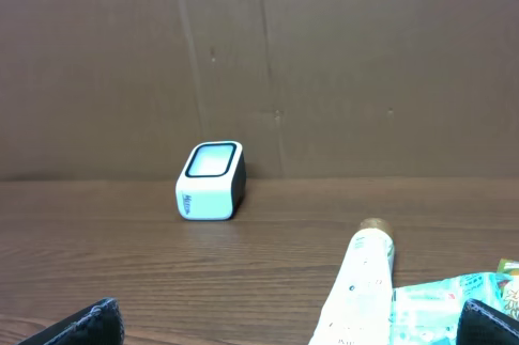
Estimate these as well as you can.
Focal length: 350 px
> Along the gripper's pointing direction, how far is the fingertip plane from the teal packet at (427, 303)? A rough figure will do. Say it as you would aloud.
One hundred fifty-seven millimetres.
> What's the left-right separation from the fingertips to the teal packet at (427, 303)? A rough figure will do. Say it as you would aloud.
Right: one hundred eighteen millimetres.
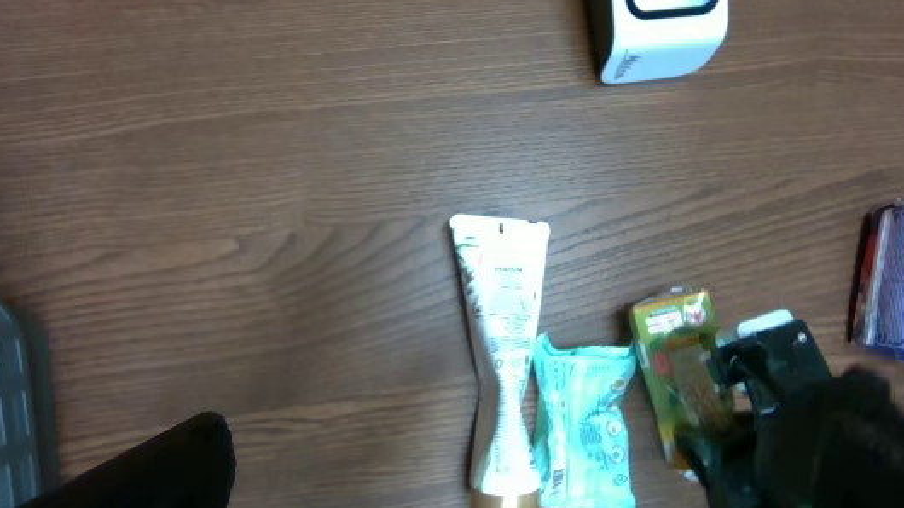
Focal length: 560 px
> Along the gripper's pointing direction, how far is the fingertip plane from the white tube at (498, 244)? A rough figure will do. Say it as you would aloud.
Two hundred eighty-one millimetres.
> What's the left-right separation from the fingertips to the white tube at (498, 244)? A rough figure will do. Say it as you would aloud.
Left: eleven millimetres.
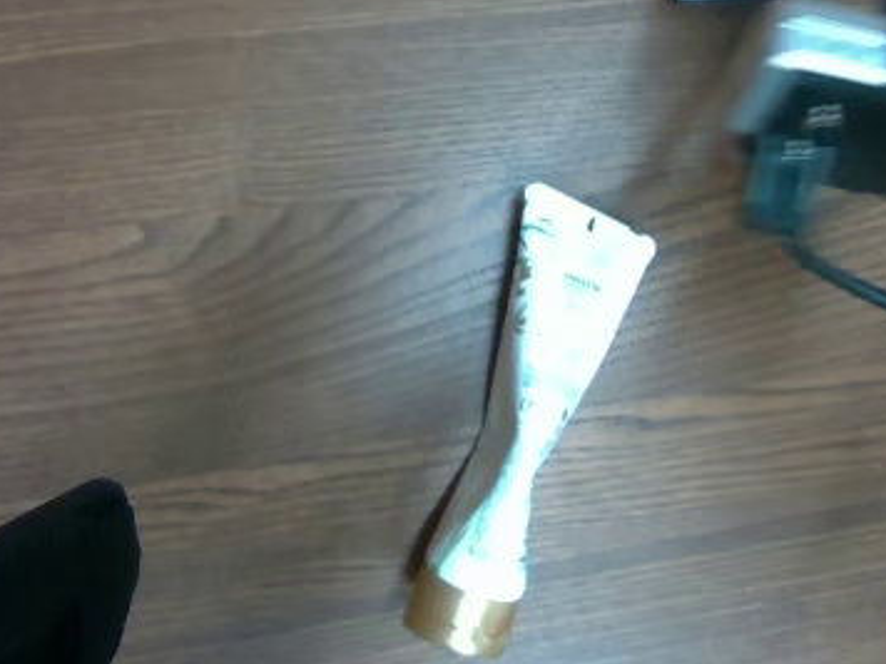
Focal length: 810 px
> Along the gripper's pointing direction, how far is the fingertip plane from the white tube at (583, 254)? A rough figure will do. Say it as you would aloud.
Two hundred eighty millimetres.
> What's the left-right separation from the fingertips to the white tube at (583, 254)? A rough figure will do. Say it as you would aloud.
Right: eighteen millimetres.
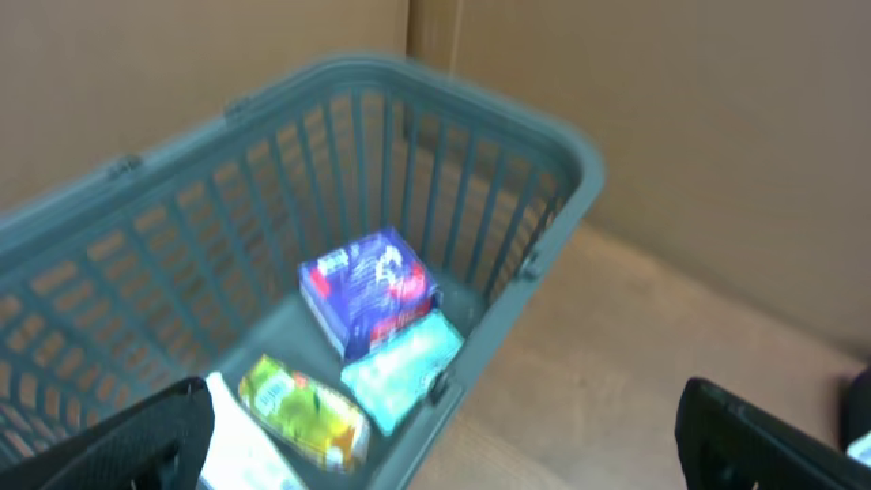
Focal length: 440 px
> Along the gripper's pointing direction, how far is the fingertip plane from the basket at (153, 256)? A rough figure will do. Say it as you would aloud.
Two hundred forty-seven millimetres.
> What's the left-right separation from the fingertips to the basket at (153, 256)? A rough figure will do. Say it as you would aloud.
Left: two hundred thirty-three millimetres.
